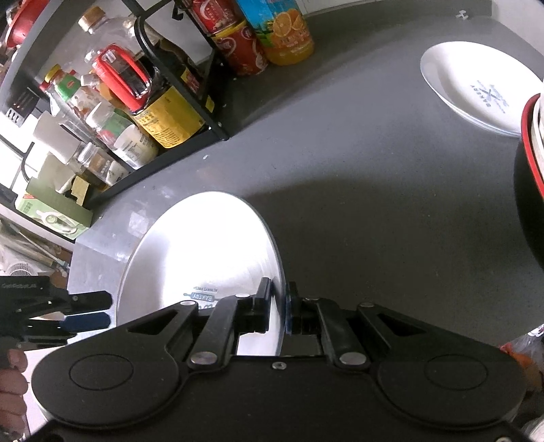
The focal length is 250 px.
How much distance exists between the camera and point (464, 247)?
15.6 centimetres

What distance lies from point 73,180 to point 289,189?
463 mm

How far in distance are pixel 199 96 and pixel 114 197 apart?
0.859 feet

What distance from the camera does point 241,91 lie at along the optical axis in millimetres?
357

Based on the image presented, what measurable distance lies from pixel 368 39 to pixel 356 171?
272mm

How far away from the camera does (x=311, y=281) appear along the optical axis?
0.197m

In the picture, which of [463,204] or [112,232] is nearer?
[463,204]

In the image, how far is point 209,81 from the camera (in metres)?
0.310

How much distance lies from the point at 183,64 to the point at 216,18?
3.82 inches

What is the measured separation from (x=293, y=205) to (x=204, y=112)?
0.525 feet

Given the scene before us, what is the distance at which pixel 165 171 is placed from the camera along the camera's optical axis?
346mm

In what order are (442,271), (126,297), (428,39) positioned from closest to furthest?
(442,271), (126,297), (428,39)

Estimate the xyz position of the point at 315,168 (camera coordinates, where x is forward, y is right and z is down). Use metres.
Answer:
(0.241, 0.034, -0.054)

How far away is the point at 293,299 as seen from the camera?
101 millimetres

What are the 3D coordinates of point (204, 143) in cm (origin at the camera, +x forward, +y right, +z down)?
(31.8, -10.3, -10.7)

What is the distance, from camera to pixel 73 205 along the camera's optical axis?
369 millimetres

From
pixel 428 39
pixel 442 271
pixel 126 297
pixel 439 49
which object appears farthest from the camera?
pixel 428 39

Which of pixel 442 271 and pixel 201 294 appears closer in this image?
pixel 442 271

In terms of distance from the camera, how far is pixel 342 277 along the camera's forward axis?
18.8 cm

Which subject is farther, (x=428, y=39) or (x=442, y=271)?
(x=428, y=39)

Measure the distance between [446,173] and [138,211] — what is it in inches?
15.44

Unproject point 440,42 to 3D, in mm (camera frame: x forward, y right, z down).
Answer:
(251, 245, -277)

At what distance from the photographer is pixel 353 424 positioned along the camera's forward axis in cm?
3.5
